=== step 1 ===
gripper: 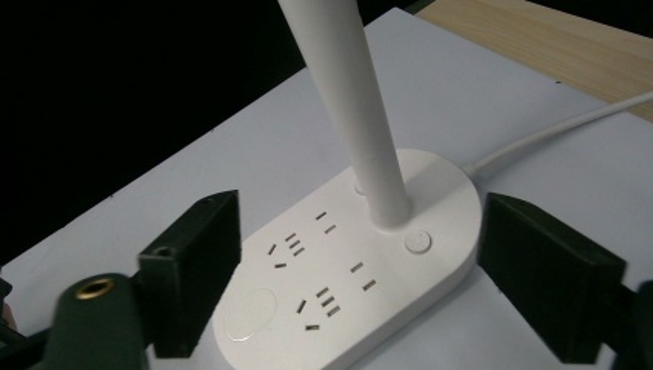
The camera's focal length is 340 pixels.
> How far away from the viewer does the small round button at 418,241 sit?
18.8 centimetres
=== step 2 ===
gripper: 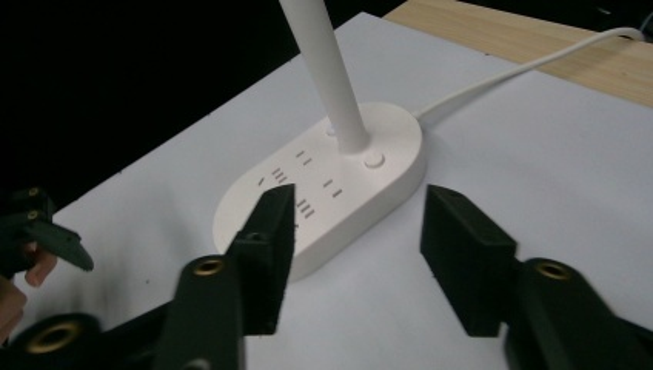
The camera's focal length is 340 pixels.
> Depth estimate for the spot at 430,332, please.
19.1 centimetres
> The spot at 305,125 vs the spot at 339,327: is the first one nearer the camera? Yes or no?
no
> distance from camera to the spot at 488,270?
7.0 centimetres
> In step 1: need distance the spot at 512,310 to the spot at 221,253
17.0 centimetres
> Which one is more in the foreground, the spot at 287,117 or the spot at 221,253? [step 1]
the spot at 221,253
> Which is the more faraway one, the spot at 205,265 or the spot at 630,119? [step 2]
the spot at 630,119
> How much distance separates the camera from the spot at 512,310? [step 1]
18.2 centimetres
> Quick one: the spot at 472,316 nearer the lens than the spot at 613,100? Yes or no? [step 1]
yes
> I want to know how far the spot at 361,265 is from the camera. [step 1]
19.5 centimetres
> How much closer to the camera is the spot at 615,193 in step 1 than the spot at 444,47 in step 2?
15.7 centimetres
